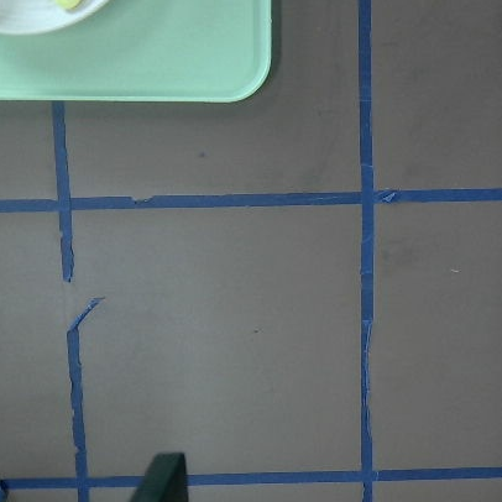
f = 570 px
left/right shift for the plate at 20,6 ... 24.2 centimetres left
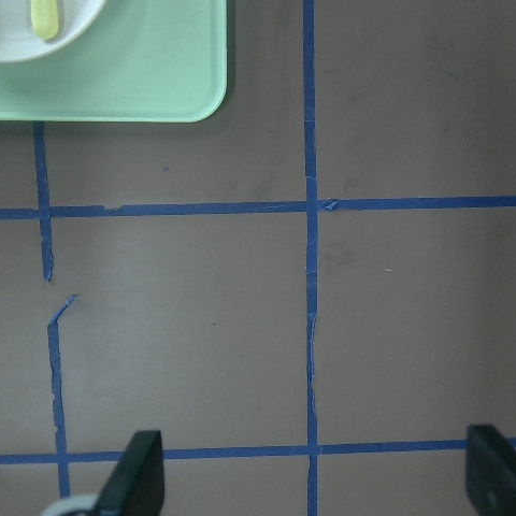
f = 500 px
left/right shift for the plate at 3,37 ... 25.0 centimetres left
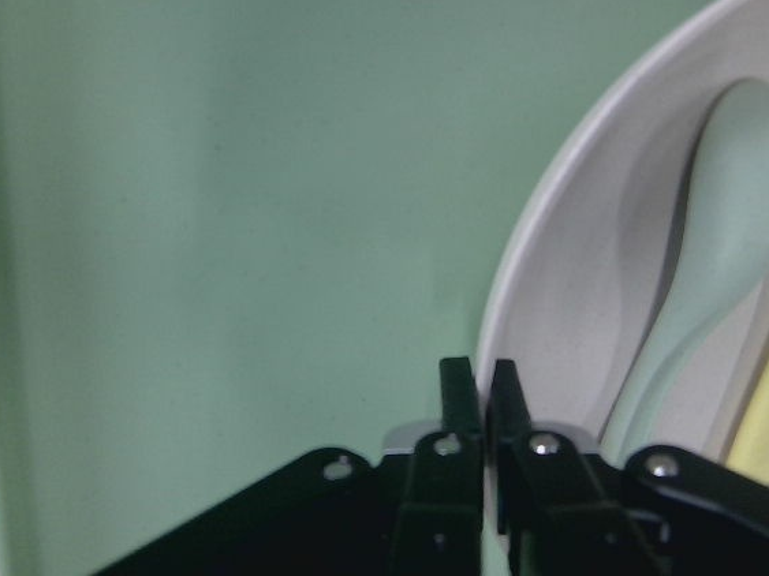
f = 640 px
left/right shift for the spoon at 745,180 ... 7.0 centimetres right
